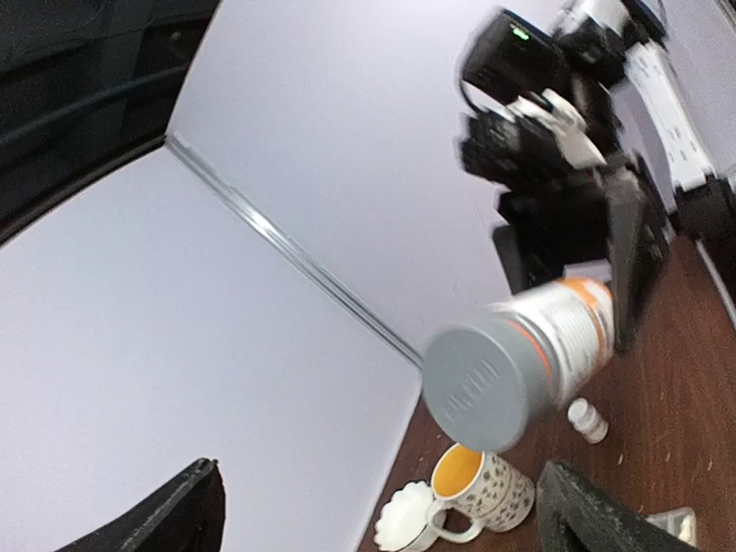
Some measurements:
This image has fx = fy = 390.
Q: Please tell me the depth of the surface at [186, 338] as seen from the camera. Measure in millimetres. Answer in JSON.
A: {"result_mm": 720}
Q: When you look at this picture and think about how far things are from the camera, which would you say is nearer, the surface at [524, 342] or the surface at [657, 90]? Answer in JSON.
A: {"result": "surface at [524, 342]"}
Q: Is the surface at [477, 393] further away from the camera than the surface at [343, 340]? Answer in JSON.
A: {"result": false}
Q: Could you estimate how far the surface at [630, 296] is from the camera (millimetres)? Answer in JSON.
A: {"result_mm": 160}
